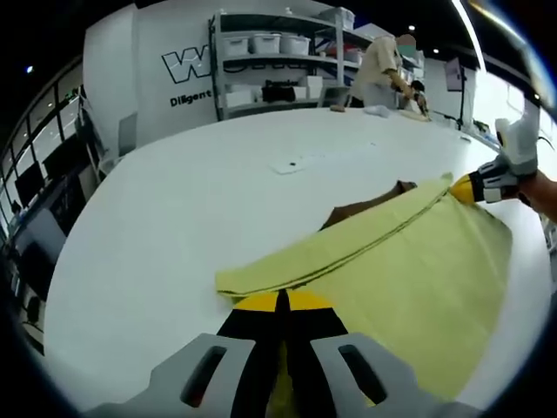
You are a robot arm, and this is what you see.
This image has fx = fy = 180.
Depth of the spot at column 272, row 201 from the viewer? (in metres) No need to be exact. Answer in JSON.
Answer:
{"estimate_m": 0.22}
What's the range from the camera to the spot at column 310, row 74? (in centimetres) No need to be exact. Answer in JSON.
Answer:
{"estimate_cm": 225}
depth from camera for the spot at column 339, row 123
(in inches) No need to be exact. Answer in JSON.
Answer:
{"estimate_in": 22}
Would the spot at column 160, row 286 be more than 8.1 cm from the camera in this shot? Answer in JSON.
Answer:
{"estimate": true}
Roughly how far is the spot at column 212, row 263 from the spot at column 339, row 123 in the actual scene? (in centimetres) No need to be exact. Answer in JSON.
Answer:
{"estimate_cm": 59}
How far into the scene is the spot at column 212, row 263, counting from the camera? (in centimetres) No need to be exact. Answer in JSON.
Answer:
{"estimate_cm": 15}
